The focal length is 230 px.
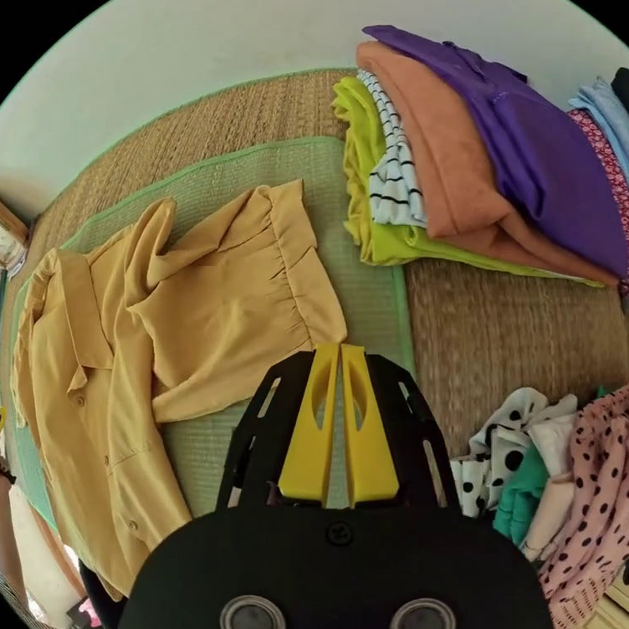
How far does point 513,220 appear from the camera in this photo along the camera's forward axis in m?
0.088

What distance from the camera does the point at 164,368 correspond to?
0.596 ft

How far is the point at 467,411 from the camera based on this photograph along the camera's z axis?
156 millimetres

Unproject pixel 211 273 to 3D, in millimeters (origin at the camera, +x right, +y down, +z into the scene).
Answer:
(-95, -39, 207)

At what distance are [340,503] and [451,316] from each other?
0.606 ft

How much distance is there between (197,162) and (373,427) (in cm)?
34.7

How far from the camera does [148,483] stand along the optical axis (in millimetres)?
173

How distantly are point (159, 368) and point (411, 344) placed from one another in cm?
21.7

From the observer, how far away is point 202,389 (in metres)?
0.182

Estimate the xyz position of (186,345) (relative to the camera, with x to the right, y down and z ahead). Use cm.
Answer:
(-11.6, 2.4, 19.4)

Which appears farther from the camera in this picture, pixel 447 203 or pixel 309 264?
pixel 309 264

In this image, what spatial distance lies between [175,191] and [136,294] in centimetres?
14.5

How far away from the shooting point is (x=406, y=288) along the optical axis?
0.185 meters

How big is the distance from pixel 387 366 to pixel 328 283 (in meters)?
0.103

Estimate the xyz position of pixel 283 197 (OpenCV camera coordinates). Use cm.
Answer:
(-2.9, -10.8, 20.6)

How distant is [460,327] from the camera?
0.172 metres

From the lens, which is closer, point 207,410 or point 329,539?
point 329,539

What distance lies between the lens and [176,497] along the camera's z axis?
0.168 meters

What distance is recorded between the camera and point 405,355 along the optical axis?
0.174 m

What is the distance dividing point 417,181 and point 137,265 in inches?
9.52

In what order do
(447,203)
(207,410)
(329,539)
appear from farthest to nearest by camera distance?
(207,410) → (447,203) → (329,539)

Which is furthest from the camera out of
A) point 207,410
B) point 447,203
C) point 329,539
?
point 207,410
